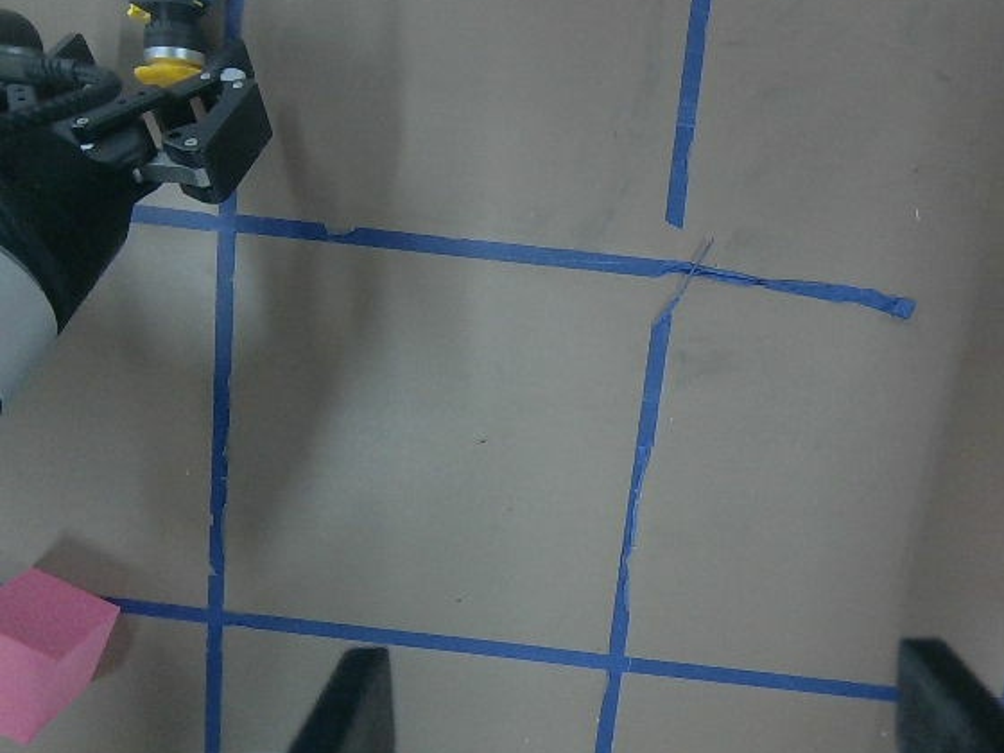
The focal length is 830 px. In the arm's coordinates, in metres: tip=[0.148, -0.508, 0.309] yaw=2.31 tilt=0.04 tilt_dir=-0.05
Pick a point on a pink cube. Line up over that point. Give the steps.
Pink cube: at (54, 624)
Where the gripper would land: (617, 394)
Gap right in the image ~ -0.319 m
Gap up in the image ~ -0.121 m
Image right, in the arm's axes = (cos(yaw), sin(yaw)) = (cos(2.31), sin(2.31)) = (-0.674, 0.739)
Image up, in the arm's axes = (-sin(yaw), cos(yaw)) = (-0.739, -0.674)
Move = gap right * image right + gap up * image up = -0.319 * (-0.674, 0.739) + (-0.121) * (-0.739, -0.674) = (0.304, -0.154) m
Goal = tip + move = (0.148, -0.508) + (0.304, -0.154) = (0.452, -0.662) m
Distance to move = sqrt(0.304**2 + (-0.154)**2) = 0.341 m
Lined up to begin with (within 0.02 m)? 0.341 >= 0.02, so no
